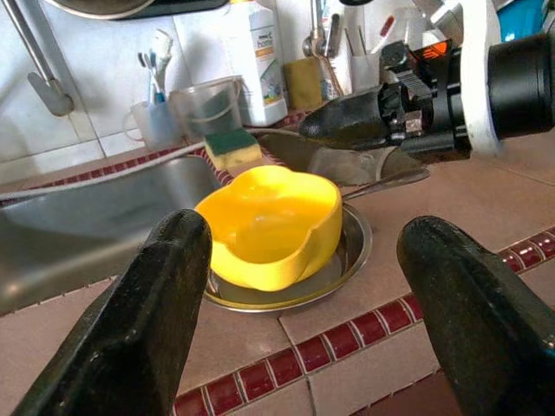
Depth comparison between the point at (x=16, y=31) and the point at (x=542, y=161): which is farther?

point at (x=16, y=31)

Give me the depth of the point at (x=221, y=193). Answer in centimetres. Number only.

28.5

From where this photo was taken, how far away is the point at (x=427, y=52), in centimetres? Number only.

18.3

Is the point at (x=140, y=137) nearer to the camera than the point at (x=453, y=150), or the other way round?

point at (x=453, y=150)

Where along the depth axis is the point at (x=464, y=314), counting from the camera, in centimetres? Number only.

7.2

